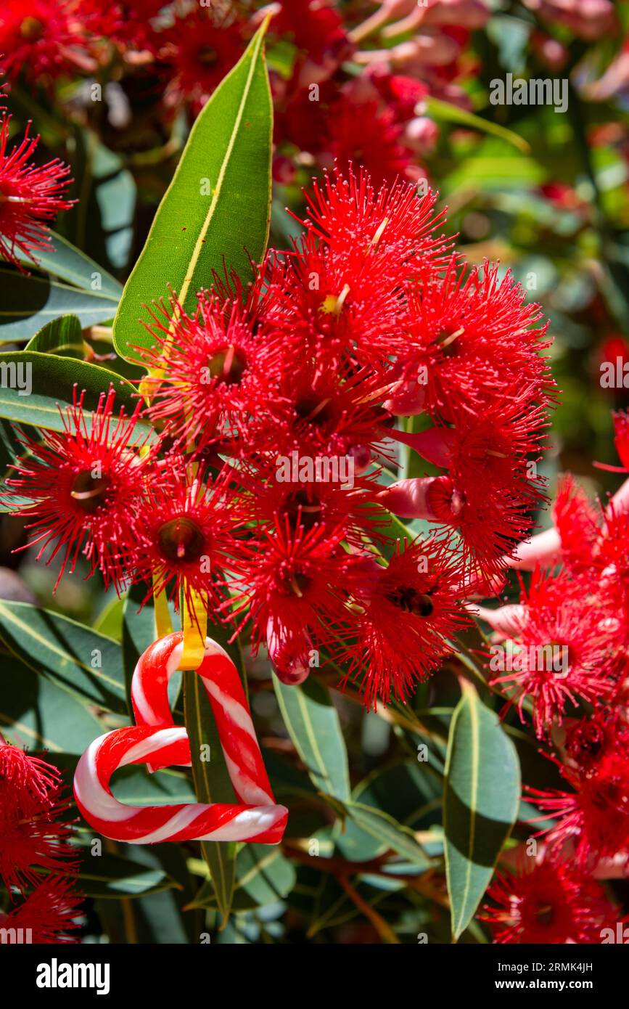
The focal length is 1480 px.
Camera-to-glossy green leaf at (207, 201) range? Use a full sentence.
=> The glossy green leaf at (207, 201) has a depth from the camera of 0.466 m.
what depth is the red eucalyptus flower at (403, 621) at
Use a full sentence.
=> Seen from the camera, the red eucalyptus flower at (403, 621) lies at a depth of 0.448 m.
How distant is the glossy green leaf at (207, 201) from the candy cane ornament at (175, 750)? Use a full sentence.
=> The direct distance between the candy cane ornament at (175, 750) and the glossy green leaf at (207, 201) works out to 0.173 m.
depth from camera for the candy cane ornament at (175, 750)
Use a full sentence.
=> In camera coordinates, the candy cane ornament at (175, 750) has a depth of 0.458 m.
